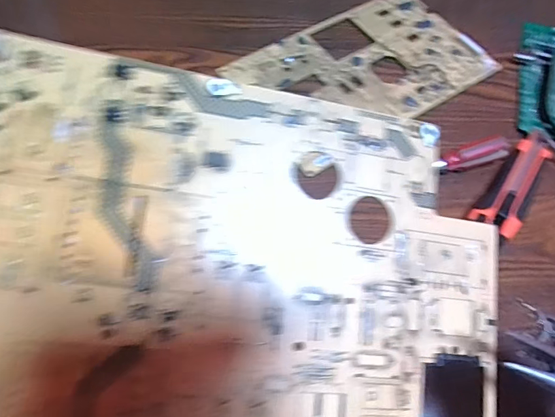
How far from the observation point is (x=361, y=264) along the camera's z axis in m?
0.195

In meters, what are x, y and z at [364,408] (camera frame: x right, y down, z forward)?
(0.040, 0.092, 0.183)

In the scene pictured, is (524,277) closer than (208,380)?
No

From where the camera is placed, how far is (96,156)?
0.594 ft

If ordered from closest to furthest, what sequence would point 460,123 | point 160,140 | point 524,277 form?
point 160,140 → point 524,277 → point 460,123

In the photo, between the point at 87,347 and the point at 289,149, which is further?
the point at 289,149

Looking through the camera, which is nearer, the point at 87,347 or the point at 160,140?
the point at 87,347

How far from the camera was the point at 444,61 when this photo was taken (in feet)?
1.525

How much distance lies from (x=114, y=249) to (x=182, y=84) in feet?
0.264

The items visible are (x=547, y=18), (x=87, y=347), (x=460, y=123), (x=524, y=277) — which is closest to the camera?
(x=87, y=347)

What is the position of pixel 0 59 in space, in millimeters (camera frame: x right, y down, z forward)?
(-114, -61, 180)

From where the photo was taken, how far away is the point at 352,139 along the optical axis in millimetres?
207

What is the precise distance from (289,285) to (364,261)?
0.039 m

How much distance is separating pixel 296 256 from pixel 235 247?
0.094 feet

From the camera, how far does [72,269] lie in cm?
17.0

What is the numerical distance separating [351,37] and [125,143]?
374 mm

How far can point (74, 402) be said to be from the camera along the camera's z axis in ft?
0.534

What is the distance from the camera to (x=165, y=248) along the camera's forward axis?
0.180 meters

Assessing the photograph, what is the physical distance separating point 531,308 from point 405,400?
0.206 metres

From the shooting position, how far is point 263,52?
46.5cm

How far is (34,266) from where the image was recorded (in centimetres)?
16.8

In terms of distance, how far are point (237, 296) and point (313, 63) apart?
13.57 inches

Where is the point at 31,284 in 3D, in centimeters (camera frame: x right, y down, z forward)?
(-9.6, 3.0, 16.6)
